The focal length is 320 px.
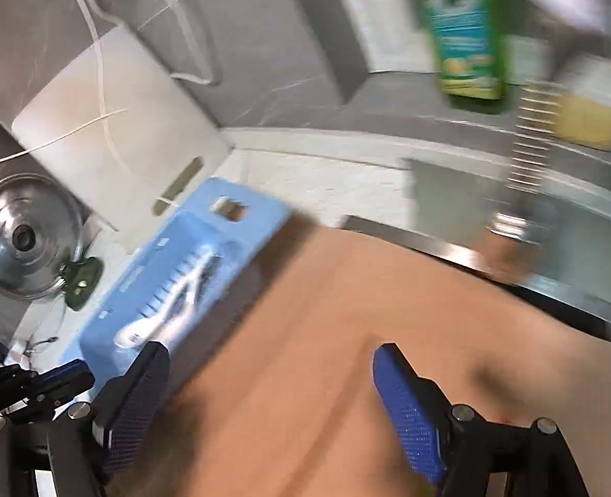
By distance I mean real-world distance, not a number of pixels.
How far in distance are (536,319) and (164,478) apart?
40.3 cm

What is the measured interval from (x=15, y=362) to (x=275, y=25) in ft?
2.788

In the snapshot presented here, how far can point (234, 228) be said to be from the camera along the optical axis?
353 mm

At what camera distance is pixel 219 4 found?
1.039 ft

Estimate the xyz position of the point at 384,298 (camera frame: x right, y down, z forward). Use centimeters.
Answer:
(7.5, 4.7, 29.3)

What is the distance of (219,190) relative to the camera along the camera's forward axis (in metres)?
0.412

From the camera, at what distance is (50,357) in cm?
48.7

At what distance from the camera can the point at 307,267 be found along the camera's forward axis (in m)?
0.367

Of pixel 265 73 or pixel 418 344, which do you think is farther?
pixel 265 73

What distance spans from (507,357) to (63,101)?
65.7 centimetres

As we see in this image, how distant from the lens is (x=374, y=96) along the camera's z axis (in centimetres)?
39.3

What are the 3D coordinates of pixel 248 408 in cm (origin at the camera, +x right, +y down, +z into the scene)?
(-5.3, 15.6, 28.1)

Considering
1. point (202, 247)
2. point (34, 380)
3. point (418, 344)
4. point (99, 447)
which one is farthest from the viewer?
point (202, 247)

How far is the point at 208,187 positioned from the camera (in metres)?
0.428

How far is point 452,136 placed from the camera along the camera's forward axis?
1.058ft

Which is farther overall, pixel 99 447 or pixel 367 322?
pixel 367 322

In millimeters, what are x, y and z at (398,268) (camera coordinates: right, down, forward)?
(92, 20, 306)

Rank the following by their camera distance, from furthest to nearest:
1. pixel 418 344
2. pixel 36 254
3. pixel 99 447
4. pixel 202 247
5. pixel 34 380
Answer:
1. pixel 36 254
2. pixel 202 247
3. pixel 418 344
4. pixel 34 380
5. pixel 99 447

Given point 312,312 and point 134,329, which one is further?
point 134,329

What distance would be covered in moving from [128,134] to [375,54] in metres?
0.423

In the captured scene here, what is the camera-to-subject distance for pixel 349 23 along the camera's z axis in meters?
0.362

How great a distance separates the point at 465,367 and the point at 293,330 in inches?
6.78

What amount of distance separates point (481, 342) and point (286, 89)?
398mm
